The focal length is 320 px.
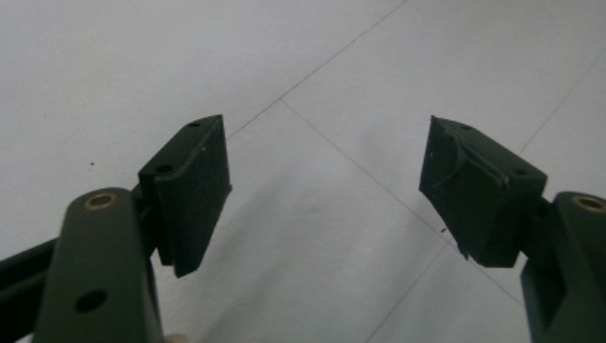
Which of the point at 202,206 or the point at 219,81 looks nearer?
the point at 202,206

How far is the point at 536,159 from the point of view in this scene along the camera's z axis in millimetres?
132

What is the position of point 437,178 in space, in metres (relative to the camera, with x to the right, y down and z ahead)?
(0.041, 0.002, 0.098)

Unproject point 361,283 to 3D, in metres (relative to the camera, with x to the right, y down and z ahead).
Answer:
(0.021, 0.040, 0.113)

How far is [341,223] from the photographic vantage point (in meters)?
0.12

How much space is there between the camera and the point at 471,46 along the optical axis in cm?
15.8

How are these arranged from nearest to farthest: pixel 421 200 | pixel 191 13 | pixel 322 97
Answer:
pixel 421 200
pixel 322 97
pixel 191 13

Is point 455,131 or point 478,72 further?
point 478,72

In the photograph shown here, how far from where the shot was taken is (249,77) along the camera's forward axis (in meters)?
0.15

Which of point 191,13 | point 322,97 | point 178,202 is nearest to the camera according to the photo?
point 178,202

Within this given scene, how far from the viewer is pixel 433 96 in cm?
14.7

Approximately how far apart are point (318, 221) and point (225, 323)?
4.8cm

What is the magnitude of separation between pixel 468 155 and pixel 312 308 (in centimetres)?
7.0

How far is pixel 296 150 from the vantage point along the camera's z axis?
136 mm

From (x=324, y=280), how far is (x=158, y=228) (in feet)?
0.20

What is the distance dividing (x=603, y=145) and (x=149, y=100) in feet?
0.66

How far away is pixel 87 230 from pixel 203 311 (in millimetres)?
59

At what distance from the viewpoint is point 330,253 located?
0.12m

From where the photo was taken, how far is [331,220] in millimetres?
123

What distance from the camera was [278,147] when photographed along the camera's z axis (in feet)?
0.45

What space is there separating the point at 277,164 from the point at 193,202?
0.06 meters

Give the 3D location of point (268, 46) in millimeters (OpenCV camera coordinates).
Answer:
(-18, -63, 161)
